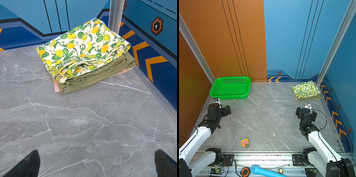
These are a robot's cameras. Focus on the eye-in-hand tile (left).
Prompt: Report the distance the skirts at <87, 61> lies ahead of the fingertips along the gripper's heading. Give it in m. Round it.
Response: Roughly 0.23 metres ahead of the tips.

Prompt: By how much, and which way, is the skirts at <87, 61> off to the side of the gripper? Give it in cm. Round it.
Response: Estimate: 2 centimetres left.

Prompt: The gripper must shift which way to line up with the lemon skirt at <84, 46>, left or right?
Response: I'd say left.

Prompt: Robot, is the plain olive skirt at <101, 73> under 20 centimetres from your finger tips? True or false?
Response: false

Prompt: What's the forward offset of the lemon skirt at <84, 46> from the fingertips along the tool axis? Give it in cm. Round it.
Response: The lemon skirt at <84, 46> is 30 centimetres ahead.

